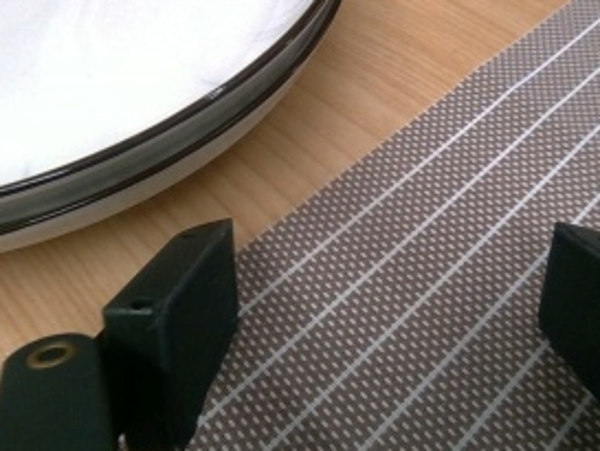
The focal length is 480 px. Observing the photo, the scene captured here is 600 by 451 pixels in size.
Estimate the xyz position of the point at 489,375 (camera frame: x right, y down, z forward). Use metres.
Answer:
(0.040, 0.031, 0.096)

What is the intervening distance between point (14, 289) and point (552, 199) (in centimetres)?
13.1

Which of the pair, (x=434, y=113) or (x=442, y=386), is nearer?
(x=442, y=386)

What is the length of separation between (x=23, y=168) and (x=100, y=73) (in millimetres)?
35

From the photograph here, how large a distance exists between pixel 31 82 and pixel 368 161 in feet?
0.306

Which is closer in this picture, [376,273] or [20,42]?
[376,273]

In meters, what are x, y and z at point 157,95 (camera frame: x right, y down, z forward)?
(-0.036, -0.033, 0.124)

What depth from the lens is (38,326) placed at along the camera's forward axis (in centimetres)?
10.8

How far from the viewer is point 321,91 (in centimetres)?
14.0

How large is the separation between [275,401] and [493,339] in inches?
1.89

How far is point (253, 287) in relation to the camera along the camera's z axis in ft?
0.361

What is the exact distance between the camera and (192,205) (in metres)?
0.122

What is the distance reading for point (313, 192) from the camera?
122 mm

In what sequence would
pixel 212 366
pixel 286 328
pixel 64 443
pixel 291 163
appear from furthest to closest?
pixel 291 163, pixel 286 328, pixel 212 366, pixel 64 443

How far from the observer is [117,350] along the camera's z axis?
65 millimetres

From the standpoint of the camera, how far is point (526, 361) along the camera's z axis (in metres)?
0.097

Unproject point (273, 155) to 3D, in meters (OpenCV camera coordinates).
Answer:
(-0.007, -0.019, 0.129)

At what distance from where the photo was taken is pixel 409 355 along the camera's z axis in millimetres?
100

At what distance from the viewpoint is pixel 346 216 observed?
0.118 meters

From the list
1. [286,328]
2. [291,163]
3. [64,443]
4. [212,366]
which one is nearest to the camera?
[64,443]

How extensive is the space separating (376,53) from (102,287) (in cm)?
10.2

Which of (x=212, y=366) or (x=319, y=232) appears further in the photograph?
(x=319, y=232)

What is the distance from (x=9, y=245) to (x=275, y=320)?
52 millimetres
